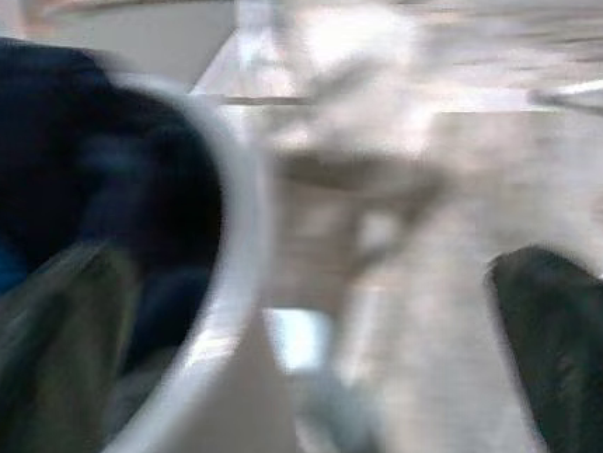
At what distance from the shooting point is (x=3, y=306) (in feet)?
0.24

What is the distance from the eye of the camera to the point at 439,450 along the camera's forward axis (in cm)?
69.0

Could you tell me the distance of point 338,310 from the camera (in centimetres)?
84.6

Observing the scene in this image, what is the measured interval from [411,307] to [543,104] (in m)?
0.49

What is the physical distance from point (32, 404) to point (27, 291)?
18 millimetres

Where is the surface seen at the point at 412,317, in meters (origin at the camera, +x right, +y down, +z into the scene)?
(0.162, 0.133, 0.817)

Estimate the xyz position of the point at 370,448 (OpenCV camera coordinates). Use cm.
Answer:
(8.9, 28.2, 70.8)

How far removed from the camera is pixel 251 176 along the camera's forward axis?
8.47 inches

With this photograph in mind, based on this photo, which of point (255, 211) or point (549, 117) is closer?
point (255, 211)

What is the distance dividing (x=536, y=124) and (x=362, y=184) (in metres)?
0.33

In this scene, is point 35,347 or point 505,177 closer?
point 35,347

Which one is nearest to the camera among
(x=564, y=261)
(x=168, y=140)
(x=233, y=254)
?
(x=564, y=261)

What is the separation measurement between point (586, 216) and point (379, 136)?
381 mm

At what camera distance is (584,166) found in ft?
3.04

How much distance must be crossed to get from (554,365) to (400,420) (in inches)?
27.35

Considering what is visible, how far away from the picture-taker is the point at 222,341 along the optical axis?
6.51 inches

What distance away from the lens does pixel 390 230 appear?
0.92m

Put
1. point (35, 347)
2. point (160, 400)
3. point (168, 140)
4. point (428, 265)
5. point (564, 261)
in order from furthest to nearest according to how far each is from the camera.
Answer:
point (428, 265) > point (168, 140) > point (160, 400) > point (564, 261) > point (35, 347)

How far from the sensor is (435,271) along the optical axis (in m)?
0.86

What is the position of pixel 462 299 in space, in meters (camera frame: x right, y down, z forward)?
(0.234, 0.106, 0.819)

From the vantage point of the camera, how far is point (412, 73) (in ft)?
3.82

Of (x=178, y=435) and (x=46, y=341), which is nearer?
(x=46, y=341)
